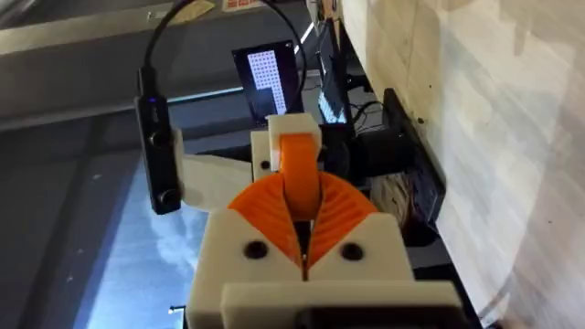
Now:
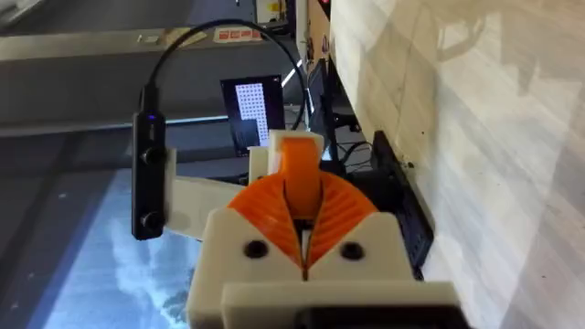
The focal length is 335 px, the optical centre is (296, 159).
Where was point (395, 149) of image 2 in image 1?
[405, 105]
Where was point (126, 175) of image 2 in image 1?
hidden
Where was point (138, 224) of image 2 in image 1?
[156, 202]
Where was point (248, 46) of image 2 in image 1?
[256, 12]
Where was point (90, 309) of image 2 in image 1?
[135, 278]
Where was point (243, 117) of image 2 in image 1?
[258, 87]
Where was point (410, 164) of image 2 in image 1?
[420, 120]
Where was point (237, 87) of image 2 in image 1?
[249, 56]
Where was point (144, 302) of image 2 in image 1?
[185, 269]
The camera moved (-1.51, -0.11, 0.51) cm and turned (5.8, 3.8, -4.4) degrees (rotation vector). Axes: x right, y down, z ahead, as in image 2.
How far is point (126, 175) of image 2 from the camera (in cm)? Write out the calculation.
In image 1: hidden, so can't triangulate
Depth by eye ≈ 294.9 cm
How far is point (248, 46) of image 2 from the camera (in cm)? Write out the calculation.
In image 1: (256, 12)
Lens distortion: small
Without the rotation = (256, 12) rotated by (-5.8, -3.8, 4.4) degrees = (245, 46)
Shift in x = 245 − 248 = -3 px, too small to triangulate
Depth by eye ≈ 308.3 cm
